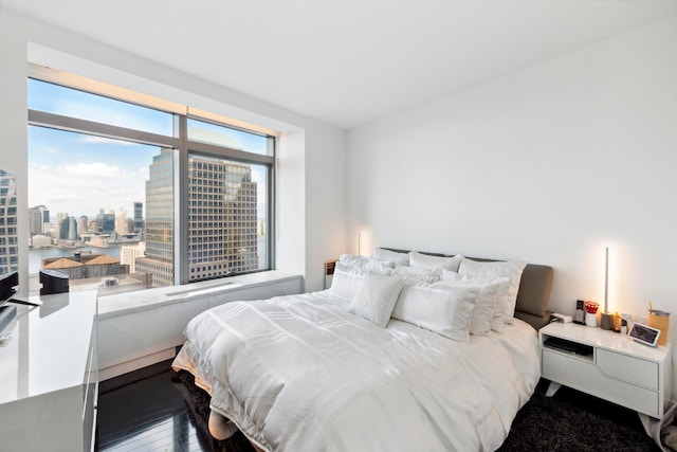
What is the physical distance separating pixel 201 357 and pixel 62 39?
8.45 ft

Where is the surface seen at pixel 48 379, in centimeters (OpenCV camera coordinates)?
(-96, 51, 96)

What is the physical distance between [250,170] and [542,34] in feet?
11.5

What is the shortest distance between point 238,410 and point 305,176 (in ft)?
9.25

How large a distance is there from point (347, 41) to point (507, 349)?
102 inches

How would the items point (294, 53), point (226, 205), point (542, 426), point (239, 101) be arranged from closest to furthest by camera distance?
point (542, 426)
point (294, 53)
point (239, 101)
point (226, 205)

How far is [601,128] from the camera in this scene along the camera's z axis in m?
2.29

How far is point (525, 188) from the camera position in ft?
8.77

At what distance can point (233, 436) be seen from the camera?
72.9 inches

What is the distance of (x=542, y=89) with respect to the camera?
8.42ft

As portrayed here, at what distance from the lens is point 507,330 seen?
2.22 m

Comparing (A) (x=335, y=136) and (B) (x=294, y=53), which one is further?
(A) (x=335, y=136)

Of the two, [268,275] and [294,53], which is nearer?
[294,53]

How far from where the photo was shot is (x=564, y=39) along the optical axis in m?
2.25

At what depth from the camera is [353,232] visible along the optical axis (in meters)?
4.30

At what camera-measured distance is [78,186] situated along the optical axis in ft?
9.17

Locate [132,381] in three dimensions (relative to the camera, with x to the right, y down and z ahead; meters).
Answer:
(-1.74, 1.32, 2.46)

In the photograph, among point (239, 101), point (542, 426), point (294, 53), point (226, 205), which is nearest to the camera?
point (542, 426)

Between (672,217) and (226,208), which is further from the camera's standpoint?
(226,208)

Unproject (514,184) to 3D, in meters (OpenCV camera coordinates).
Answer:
(1.66, -0.39, 2.74)

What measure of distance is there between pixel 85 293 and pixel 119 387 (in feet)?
2.83

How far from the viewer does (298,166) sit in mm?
3996

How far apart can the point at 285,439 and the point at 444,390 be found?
33.2 inches
